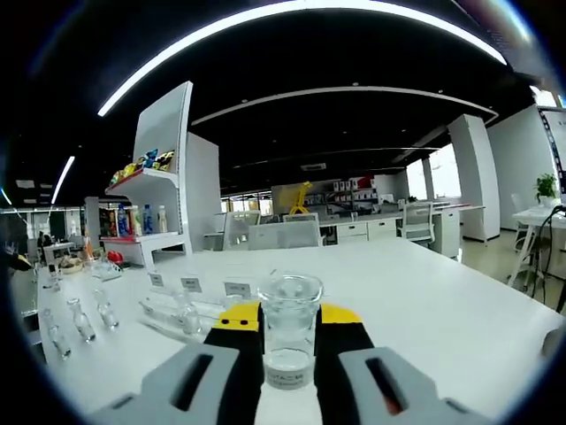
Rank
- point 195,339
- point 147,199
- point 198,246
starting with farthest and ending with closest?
point 198,246 → point 147,199 → point 195,339

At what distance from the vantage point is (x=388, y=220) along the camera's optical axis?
218.3 cm

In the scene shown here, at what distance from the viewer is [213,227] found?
3260 mm

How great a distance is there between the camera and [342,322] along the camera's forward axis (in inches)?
3.18

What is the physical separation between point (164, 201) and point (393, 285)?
132.3cm

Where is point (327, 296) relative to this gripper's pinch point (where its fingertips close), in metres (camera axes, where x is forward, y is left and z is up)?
(0.309, -0.083, -0.155)

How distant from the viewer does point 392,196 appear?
186.06 inches

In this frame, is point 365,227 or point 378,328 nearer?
point 378,328

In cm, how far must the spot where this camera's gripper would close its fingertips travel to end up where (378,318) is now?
27.5

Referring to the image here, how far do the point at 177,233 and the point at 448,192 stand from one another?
5221mm

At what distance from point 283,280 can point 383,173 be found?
218.56 inches

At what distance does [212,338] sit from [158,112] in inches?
69.63

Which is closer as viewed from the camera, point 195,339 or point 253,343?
point 253,343

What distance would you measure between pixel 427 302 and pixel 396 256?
1.270ft

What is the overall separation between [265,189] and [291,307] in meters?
5.147

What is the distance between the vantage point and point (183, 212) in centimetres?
107.9

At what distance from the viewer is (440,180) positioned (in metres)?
3.624

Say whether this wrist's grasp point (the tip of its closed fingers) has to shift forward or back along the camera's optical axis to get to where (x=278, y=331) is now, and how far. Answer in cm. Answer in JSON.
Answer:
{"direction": "back", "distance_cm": 3.4}

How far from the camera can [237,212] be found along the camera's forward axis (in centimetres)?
152.5

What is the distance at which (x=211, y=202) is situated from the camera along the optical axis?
332.4 cm

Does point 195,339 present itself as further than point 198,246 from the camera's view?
No

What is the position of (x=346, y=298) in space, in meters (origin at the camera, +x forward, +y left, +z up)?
(0.407, -0.135, -0.207)

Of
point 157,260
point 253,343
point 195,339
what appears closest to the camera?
point 253,343

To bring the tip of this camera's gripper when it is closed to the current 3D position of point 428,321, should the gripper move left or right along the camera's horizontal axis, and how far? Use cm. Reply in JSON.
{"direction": "right", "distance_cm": 24.0}

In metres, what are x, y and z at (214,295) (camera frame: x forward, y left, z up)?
(0.296, 0.138, -0.148)

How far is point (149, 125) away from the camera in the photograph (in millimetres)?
1143

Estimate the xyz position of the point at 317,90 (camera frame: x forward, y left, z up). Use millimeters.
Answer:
(2321, -393, 1818)
